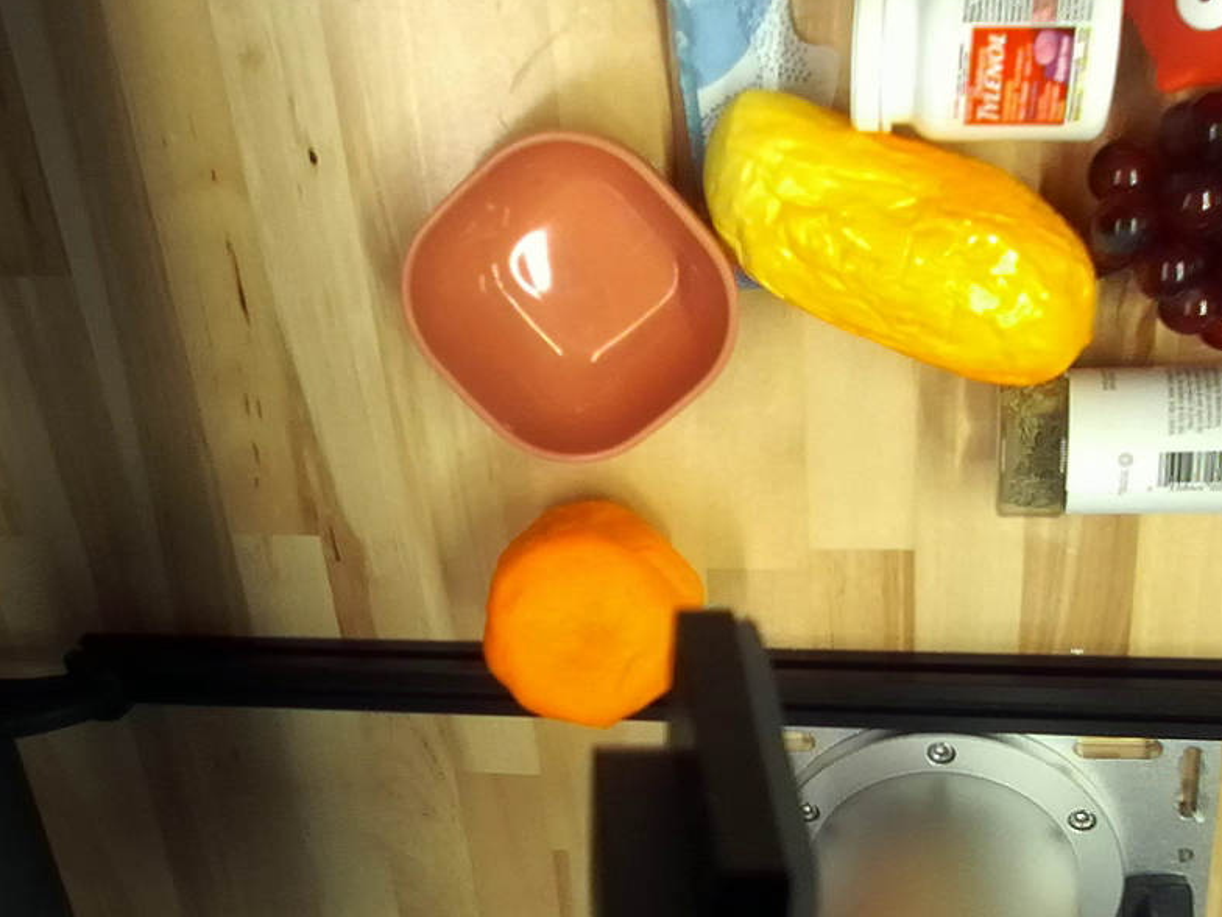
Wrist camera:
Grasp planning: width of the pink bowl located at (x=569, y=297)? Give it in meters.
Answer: about 0.093 m
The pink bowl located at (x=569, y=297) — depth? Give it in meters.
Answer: about 0.520 m
